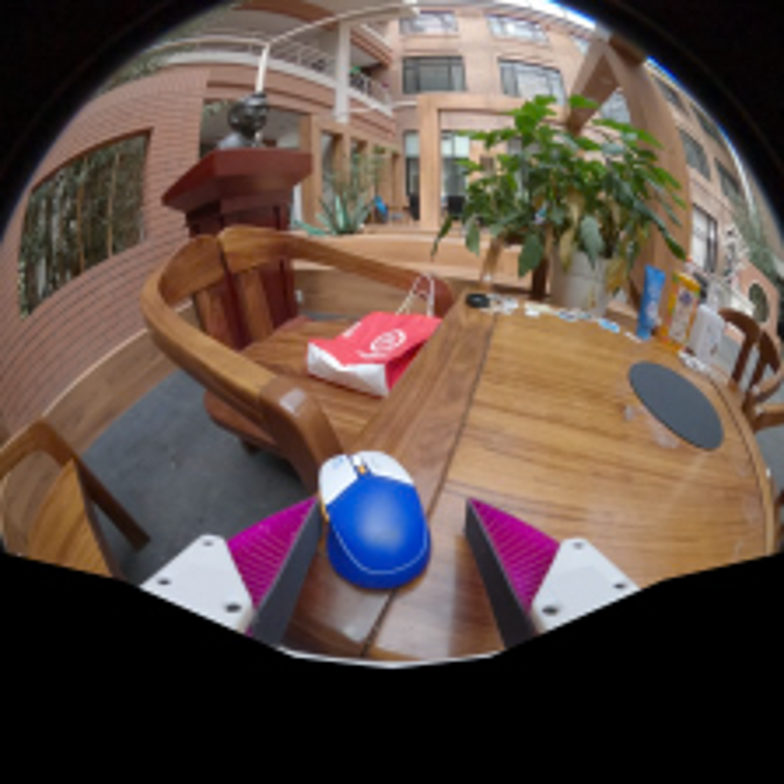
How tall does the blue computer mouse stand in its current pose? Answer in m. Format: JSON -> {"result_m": 0.043}
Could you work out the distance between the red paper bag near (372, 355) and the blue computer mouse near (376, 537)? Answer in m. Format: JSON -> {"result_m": 0.530}
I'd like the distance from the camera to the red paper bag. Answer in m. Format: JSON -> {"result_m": 0.658}
